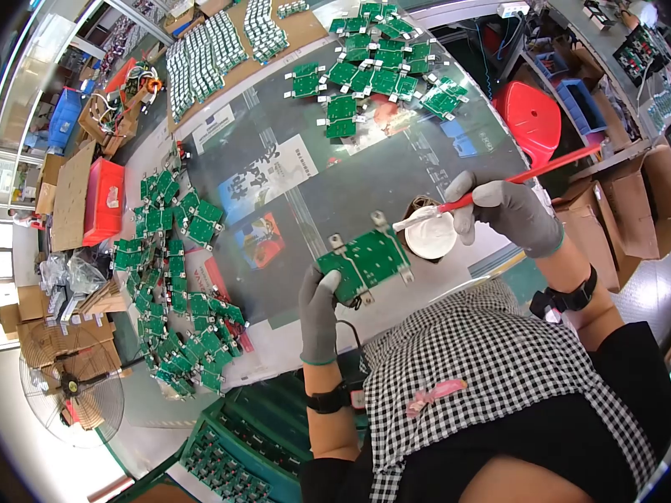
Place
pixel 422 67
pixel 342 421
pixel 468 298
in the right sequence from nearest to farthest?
pixel 342 421, pixel 468 298, pixel 422 67

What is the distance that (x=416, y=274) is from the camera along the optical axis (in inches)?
21.78

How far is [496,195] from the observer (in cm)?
20.5

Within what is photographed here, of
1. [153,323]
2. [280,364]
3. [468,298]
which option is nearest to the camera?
[468,298]

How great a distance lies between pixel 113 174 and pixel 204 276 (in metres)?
0.697

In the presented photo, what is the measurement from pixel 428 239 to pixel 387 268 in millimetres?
162

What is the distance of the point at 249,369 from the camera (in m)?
0.649

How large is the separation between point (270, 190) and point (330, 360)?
1.434 ft

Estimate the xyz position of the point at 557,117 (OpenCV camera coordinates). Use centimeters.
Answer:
(92.5, -55.0, 66.4)

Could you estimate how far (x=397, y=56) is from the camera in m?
0.505

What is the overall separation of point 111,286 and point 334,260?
1349mm

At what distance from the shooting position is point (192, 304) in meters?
0.664

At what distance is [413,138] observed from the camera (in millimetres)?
533

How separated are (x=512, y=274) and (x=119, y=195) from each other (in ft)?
6.215

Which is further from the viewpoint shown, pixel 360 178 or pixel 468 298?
pixel 360 178

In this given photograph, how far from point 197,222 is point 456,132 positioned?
701 millimetres

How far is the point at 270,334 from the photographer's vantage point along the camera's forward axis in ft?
2.047

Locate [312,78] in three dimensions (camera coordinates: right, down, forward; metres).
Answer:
(-0.063, -0.441, 0.553)

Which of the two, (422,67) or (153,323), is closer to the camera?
(422,67)

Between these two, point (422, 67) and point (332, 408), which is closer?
point (332, 408)

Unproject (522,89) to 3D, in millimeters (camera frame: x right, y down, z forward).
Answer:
(770, -664, 694)

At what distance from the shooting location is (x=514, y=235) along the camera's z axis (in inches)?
9.40

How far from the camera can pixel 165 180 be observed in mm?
675
